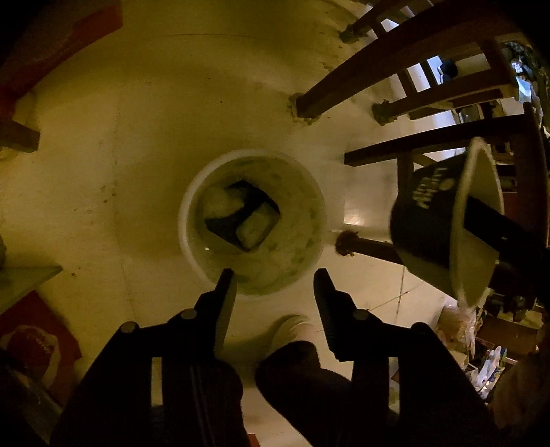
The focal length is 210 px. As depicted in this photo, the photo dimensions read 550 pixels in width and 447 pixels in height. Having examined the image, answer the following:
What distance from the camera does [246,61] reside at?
0.364 metres

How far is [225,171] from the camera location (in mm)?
276

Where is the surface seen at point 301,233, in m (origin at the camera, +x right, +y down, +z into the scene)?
(0.038, 0.017, 0.299)

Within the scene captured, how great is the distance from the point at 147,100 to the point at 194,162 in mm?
170

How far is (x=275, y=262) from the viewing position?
0.303 m

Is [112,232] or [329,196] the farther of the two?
[329,196]

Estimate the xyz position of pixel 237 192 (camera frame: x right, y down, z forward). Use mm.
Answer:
(-62, -49, 341)

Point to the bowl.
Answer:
(426, 213)

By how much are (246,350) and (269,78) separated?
0.623m

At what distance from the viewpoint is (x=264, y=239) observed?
0.352 m

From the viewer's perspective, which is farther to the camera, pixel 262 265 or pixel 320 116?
pixel 320 116

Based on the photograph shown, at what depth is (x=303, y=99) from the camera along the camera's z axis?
38.7cm

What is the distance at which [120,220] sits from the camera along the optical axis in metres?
0.312

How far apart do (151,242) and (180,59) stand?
1.253 ft

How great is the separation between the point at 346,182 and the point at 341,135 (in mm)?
118

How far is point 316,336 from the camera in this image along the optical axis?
0.487m

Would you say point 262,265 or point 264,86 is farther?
point 264,86

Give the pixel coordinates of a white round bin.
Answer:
(193, 206)

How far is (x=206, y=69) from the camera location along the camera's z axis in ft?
1.105
